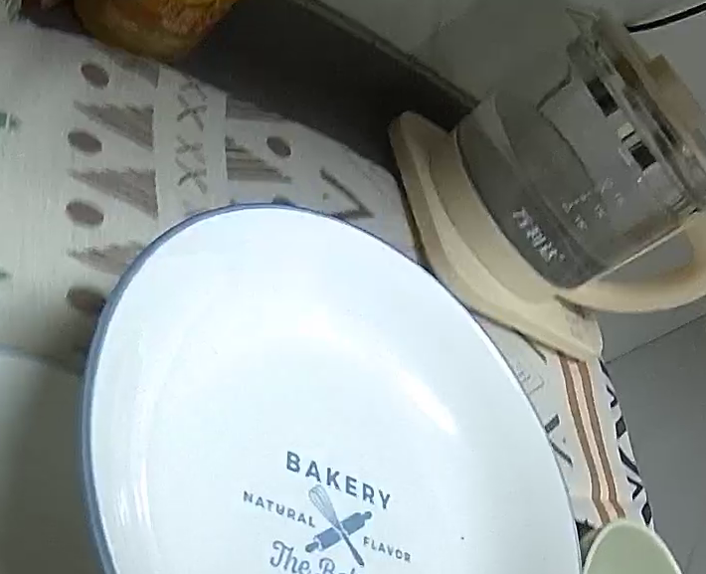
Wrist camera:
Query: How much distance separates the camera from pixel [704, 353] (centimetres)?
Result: Approx. 113.1 cm.
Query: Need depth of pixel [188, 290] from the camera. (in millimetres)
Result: Approx. 182 mm.
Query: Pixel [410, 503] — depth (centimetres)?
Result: Approx. 21.3 cm.
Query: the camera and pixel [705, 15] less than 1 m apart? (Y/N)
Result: Y.
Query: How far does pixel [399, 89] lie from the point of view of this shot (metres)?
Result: Approx. 0.564 m.
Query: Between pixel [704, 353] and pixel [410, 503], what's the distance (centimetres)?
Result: Approx. 108.1 cm.
